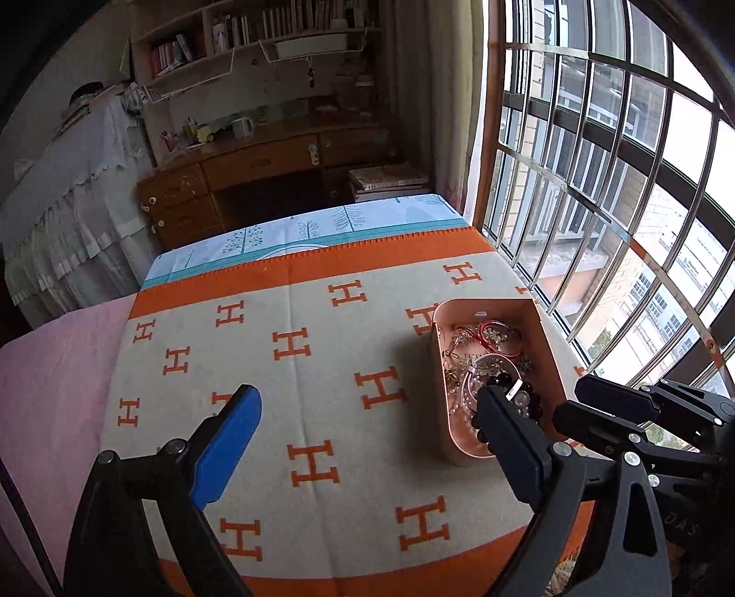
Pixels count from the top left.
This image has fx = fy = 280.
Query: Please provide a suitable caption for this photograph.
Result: A gripper reaches towards an open container of jewellery beside a barred window.
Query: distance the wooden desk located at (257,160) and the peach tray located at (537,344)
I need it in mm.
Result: about 1134 mm
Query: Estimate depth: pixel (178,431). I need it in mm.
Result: about 257 mm
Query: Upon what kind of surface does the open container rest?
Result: It rests on a cream-coloured cloth with an orange border and a repeated orange letter H pattern.
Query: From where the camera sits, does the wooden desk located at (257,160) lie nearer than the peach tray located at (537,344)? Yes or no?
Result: no
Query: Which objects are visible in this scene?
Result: The scene includes a pink container of beaded jewellery, a patterned cloth, a wooden desk, shelves of books, a curtain, a barred window and black gripper parts.
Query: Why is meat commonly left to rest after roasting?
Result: Resting allows the juices to redistribute, so that less liquid is lost when the meat is carved.
